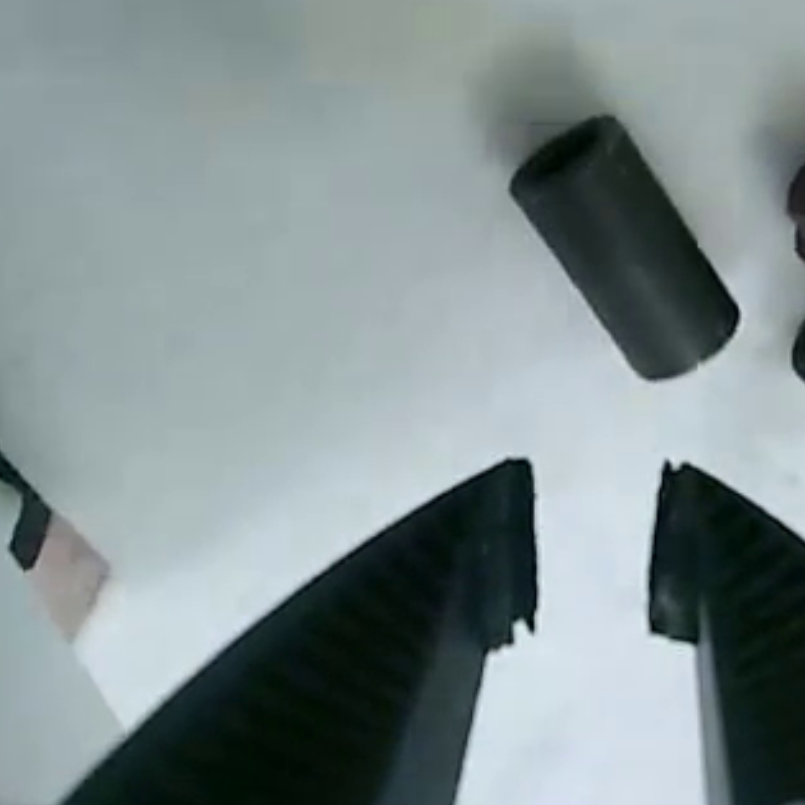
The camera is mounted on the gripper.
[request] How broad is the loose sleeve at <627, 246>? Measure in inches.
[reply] approximately 0.7 in
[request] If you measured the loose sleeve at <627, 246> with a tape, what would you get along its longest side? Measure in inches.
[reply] approximately 1.6 in
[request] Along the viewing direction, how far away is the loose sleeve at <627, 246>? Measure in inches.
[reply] approximately 6.3 in
